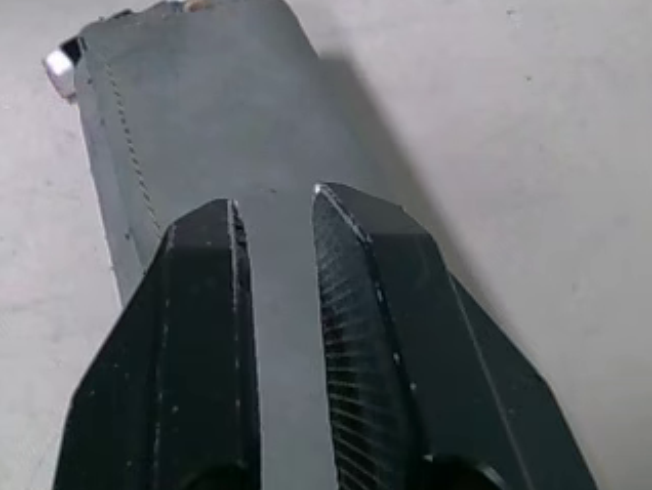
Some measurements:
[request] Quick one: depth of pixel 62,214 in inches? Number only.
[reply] 8.1
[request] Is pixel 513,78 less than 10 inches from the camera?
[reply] yes
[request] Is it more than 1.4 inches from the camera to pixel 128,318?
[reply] yes
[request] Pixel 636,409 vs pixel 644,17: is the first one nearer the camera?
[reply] yes
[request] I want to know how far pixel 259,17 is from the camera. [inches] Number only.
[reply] 7.6
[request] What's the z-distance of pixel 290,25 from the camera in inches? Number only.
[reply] 7.7
